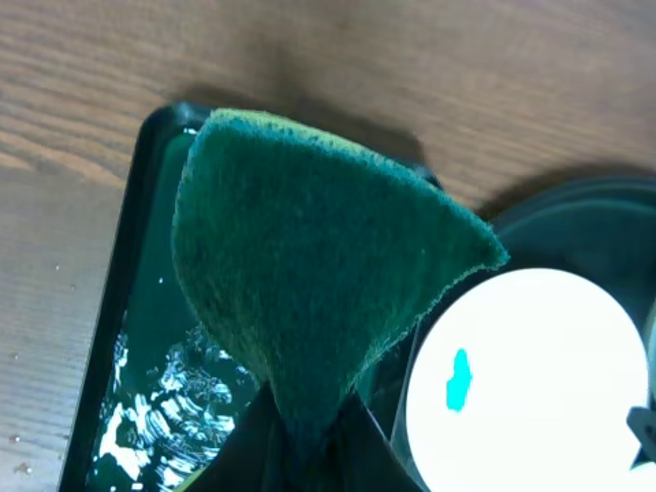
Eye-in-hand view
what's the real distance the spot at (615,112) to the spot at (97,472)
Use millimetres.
The distance is about 447 mm.

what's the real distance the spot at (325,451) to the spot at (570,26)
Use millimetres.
The distance is about 374 mm.

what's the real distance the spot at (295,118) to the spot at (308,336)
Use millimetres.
The distance is about 246 mm.

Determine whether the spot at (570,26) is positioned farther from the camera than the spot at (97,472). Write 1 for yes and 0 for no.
1

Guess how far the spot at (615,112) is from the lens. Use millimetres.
346 mm.

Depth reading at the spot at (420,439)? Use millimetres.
314 mm from the camera.

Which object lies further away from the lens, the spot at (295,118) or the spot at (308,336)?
The spot at (295,118) is more distant.

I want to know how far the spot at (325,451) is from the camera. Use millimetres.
It's about 77 mm away.

